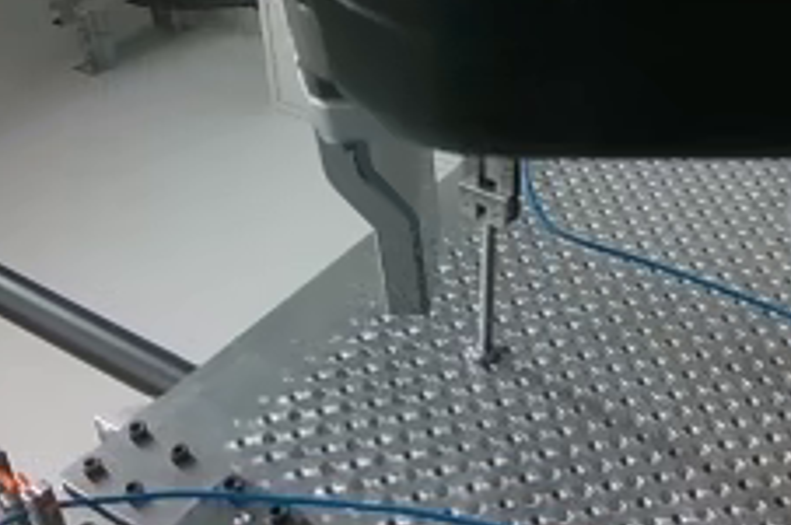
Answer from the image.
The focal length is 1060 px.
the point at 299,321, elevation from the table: 0.0 centimeters
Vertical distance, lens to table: 43.8 centimeters
